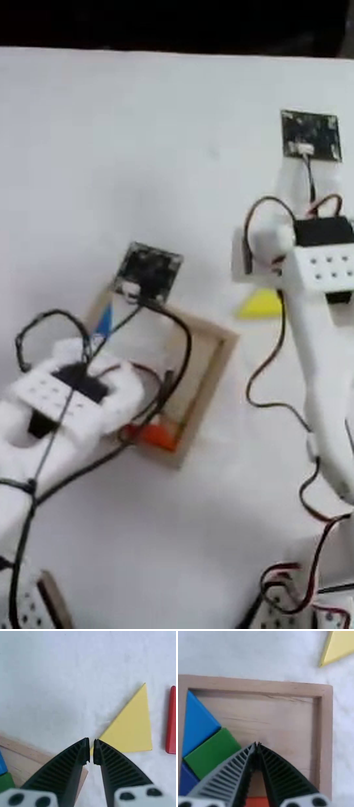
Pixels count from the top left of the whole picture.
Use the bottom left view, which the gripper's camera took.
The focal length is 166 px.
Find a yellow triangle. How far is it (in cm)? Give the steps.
Position in the image: (131, 728)
Edge pixels: (121, 710), (151, 735)
Span in pixels = √((151 − 121)² + (735 − 710)²) = 39 px
True span ≈ 4.1 cm
Distance from the camera = focal length × true span / span in pixels = 166 × 4.1 / 39 = 17.5 cm
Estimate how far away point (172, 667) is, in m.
0.175
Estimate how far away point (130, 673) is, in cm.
18.1
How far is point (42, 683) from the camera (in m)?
0.196
